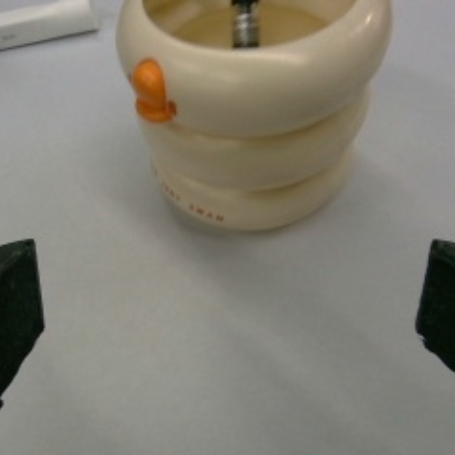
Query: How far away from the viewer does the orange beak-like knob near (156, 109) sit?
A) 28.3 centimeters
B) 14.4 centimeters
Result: B) 14.4 centimeters
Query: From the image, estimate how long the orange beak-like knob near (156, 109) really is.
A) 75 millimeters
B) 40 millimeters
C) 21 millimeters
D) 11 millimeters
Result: C) 21 millimeters
